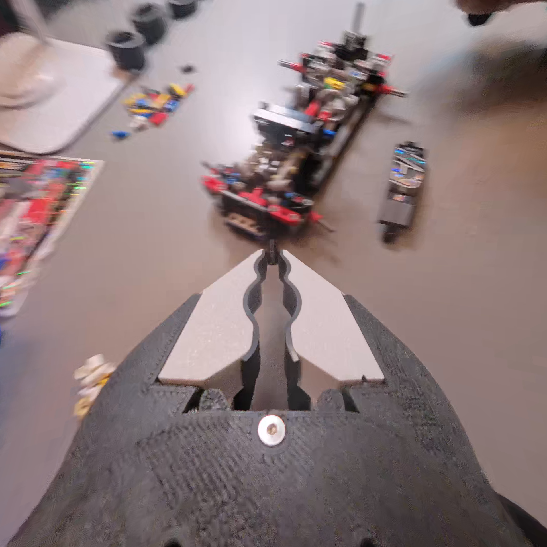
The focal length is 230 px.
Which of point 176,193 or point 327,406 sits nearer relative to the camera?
point 327,406

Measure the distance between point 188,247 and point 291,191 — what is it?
9.9 cm

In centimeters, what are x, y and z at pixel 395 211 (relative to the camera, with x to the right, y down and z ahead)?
(9.6, -4.8, 18.0)

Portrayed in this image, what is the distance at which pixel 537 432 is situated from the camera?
14.0cm

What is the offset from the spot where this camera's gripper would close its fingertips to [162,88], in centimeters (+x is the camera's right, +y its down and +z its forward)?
(-13.0, -20.3, 11.6)

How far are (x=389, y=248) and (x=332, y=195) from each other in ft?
0.221

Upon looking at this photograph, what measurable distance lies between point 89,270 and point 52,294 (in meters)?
0.033

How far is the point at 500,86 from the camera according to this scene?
0.230 m

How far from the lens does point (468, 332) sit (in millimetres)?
161

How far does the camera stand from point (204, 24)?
0.305 meters

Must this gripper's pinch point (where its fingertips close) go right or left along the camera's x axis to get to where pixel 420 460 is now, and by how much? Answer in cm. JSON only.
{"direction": "right", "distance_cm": 2.9}

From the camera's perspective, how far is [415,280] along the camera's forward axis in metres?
0.175

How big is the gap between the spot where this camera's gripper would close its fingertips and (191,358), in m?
0.096

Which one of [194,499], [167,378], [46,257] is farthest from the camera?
[46,257]

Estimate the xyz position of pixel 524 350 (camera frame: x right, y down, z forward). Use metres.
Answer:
(0.168, 0.052, 0.154)

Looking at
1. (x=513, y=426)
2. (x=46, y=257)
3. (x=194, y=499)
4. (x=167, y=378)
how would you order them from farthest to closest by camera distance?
(x=46, y=257) → (x=513, y=426) → (x=167, y=378) → (x=194, y=499)

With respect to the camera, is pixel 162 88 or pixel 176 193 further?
pixel 162 88

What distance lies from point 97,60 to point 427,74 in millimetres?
393

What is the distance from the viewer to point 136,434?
5.3cm

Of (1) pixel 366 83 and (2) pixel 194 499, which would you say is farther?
(1) pixel 366 83

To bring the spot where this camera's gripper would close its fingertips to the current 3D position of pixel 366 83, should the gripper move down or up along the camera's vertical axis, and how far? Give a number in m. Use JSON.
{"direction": "up", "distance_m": 0.167}

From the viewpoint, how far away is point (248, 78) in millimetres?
263

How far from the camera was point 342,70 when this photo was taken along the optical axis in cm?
22.2

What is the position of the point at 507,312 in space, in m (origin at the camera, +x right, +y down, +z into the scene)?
(0.166, 0.028, 0.163)

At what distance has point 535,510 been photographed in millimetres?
128

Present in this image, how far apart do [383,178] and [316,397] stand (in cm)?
20.2

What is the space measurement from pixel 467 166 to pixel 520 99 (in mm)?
102
